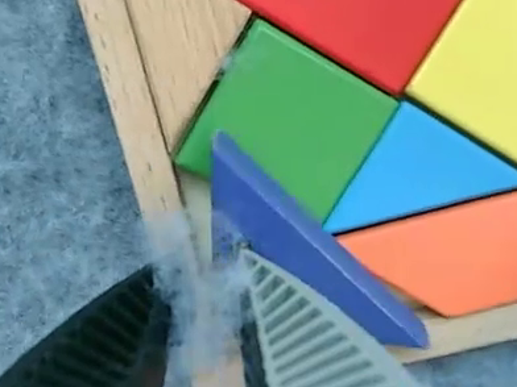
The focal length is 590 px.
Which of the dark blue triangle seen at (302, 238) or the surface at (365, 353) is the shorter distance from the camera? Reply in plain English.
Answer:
In the depth comparison of the dark blue triangle seen at (302, 238) and the surface at (365, 353), the closer one is the surface at (365, 353).
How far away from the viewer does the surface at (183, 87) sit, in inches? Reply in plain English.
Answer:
Along the camera's viewing axis, the surface at (183, 87) is 4.9 in out.
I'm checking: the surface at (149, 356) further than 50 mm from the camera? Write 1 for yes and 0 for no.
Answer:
1
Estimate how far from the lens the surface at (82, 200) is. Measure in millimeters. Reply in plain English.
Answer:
The surface at (82, 200) has a depth from the camera of 136 mm.
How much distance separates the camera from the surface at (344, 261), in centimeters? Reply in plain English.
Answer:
The range from the camera to the surface at (344, 261) is 12.7 cm.
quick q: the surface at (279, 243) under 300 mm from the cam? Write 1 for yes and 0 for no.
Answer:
1
